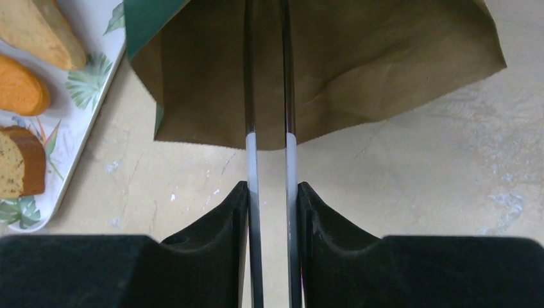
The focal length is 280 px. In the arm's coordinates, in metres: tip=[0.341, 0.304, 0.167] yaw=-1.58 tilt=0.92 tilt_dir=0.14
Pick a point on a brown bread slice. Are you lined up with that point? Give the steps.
Brown bread slice: pixel (21, 147)
Where the gripper would land, going straight down: (302, 173)
Offset right in the picture: about -0.325 m
Offset up in the picture: about 0.030 m
Picture right, in the arm's axes = (cos(yaw), sin(yaw)) = (cos(-1.58), sin(-1.58)) = (-0.009, -1.000)
Picture up, in the arm's axes = (-sin(yaw), cos(yaw)) = (1.000, -0.009)
Move = offset right * picture right + offset up * picture up = -0.325 * (-0.009, -1.000) + 0.030 * (1.000, -0.009) = (0.033, 0.325) m
New position = tip + move = (0.341, 0.304) + (0.033, 0.325) = (0.374, 0.629) m
Length of the move = sqrt(0.033^2 + 0.325^2) = 0.327 m
Lined up (within 0.02 m)? 0.327 >= 0.02, so no
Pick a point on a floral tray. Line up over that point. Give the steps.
Floral tray: pixel (78, 86)
Where the gripper would land, going straight down: (302, 173)
Offset right in the picture: about -0.266 m
Offset up in the picture: about 0.104 m
Picture right, in the arm's axes = (cos(yaw), sin(yaw)) = (cos(-1.58), sin(-1.58)) = (-0.009, -1.000)
Picture up, in the arm's axes = (-sin(yaw), cos(yaw)) = (1.000, -0.009)
Move = offset right * picture right + offset up * picture up = -0.266 * (-0.009, -1.000) + 0.104 * (1.000, -0.009) = (0.106, 0.265) m
New position = tip + move = (0.341, 0.304) + (0.106, 0.265) = (0.447, 0.569) m
Length of the move = sqrt(0.106^2 + 0.265^2) = 0.285 m
Lined up already (within 0.02 m)? 0.285 >= 0.02, so no
